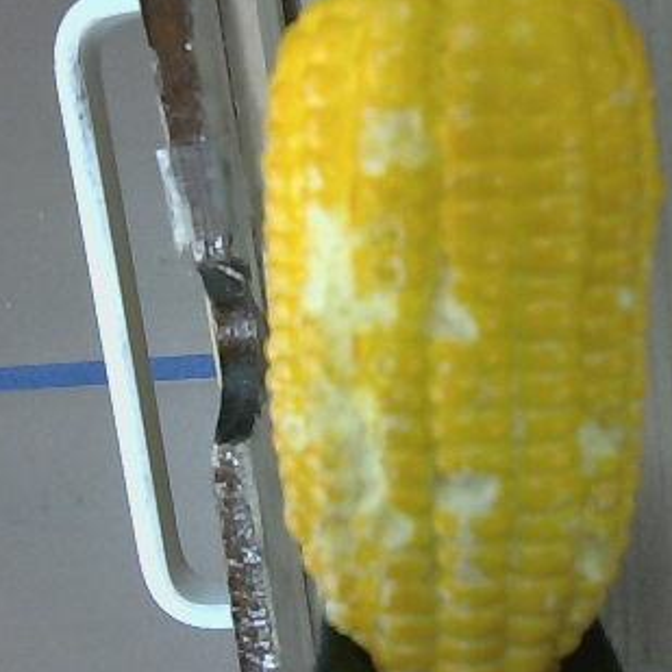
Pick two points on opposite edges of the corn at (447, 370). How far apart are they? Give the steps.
Actual span ≈ 4.4 cm
Edges: (270, 370), (642, 370)
Span in pixels = 642 - 270 = 372 px
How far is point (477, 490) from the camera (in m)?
0.111
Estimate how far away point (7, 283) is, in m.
0.395
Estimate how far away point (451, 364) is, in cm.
10.8
